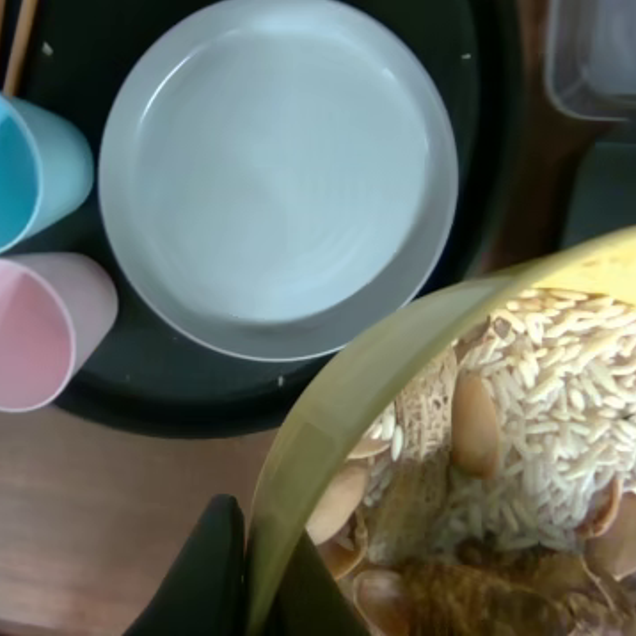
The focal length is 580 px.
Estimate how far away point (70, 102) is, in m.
0.32
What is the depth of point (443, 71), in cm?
29.0
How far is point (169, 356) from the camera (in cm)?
35.7
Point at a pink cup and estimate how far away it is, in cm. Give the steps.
Position in the image: (23, 308)
Endpoints: (23, 256), (23, 411)
Apparent span = 411 − 256 = 155 px
Real span ≈ 7.6 cm
Depth = focal length × real span / apparent span = 580 × 7.6 / 155 = 28.4 cm
